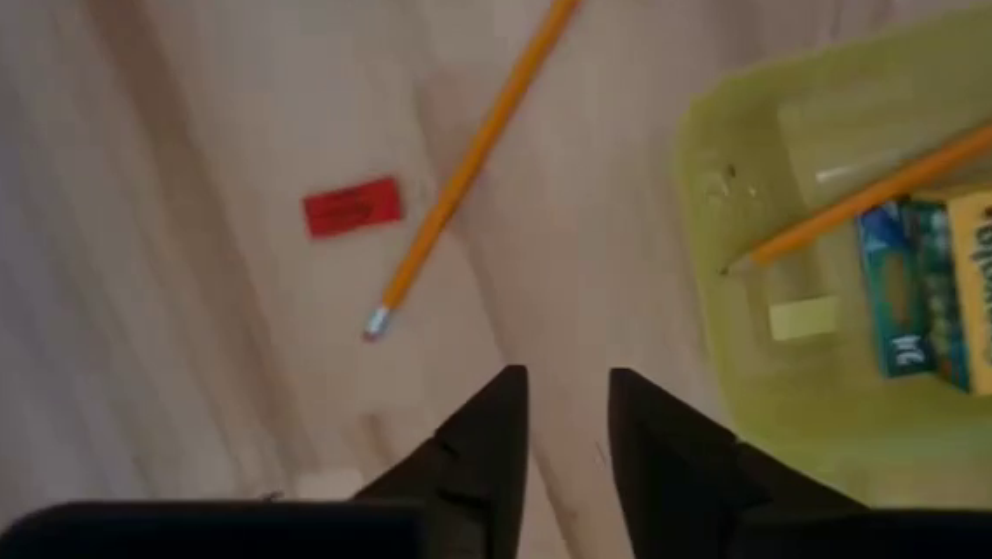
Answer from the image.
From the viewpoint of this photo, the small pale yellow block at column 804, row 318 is 23.3 cm away.
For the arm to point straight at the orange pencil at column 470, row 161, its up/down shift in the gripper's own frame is 2.8 cm up.
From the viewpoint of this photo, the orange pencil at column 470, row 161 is 24.5 cm away.
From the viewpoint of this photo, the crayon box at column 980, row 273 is 18.9 cm away.
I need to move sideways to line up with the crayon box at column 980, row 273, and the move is 14.3 cm right.
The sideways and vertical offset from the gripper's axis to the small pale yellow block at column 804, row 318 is 10.5 cm right and 3.1 cm down.
